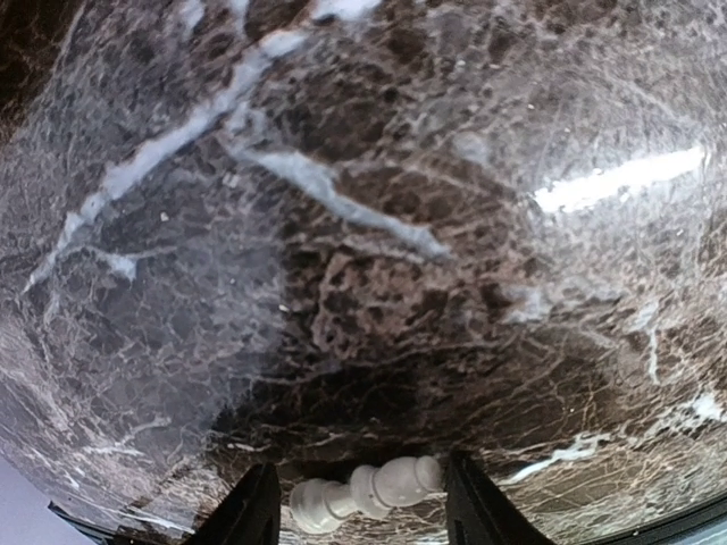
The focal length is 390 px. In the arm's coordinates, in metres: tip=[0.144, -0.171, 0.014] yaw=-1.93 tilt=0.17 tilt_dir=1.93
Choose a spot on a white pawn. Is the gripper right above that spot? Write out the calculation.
White pawn: at (322, 504)
Spot straight below the gripper: (363, 480)
Gap right in the image ≈ -0.011 m
Gap up in the image ≈ -0.010 m
Image right, in the arm's axes = (cos(yaw), sin(yaw)) = (cos(-1.93), sin(-1.93)) = (-0.352, -0.936)
Image up, in the arm's axes = (-sin(yaw), cos(yaw)) = (0.936, -0.352)
Move = gap right * image right + gap up * image up = -0.011 * (-0.352, -0.936) + (-0.010) * (0.936, -0.352) = (-0.005, 0.014) m
New position = tip + move = (0.144, -0.171) + (-0.005, 0.014) = (0.139, -0.157) m
Distance to move = sqrt((-0.005)^2 + 0.014^2) = 0.015 m
Lined up (within 0.02 m)? 0.015 < 0.02, so yes
